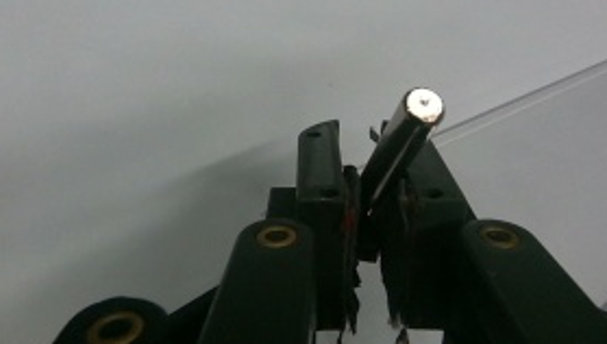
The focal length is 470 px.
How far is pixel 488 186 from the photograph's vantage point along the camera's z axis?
0.14m

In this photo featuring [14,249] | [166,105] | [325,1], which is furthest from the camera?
[325,1]

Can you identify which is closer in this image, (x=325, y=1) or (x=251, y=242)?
(x=251, y=242)

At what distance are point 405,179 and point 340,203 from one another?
0.01 m

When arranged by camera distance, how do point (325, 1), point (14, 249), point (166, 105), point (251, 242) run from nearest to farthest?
1. point (251, 242)
2. point (14, 249)
3. point (166, 105)
4. point (325, 1)

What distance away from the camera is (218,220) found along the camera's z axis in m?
0.12

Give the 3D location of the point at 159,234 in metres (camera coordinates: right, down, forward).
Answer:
(-0.035, 0.015, 0.118)

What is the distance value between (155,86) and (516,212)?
11.0 centimetres

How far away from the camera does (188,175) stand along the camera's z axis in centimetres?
12.5

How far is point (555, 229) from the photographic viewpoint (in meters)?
0.14

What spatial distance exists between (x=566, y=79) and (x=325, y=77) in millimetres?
88

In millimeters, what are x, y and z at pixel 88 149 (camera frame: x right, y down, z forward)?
(-56, -6, 124)

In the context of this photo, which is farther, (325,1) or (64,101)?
(325,1)

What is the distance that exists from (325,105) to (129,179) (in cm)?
5.9

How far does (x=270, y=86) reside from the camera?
0.14m

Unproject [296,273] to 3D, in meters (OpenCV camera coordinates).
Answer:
(-0.001, 0.014, 0.066)

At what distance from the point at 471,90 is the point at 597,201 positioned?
0.05m

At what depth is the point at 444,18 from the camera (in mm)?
164

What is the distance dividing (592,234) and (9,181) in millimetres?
160

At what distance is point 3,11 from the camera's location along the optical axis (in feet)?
0.45

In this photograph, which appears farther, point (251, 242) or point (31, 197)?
point (31, 197)

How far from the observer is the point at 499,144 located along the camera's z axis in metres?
0.15

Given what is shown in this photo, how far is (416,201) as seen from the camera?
0.260ft
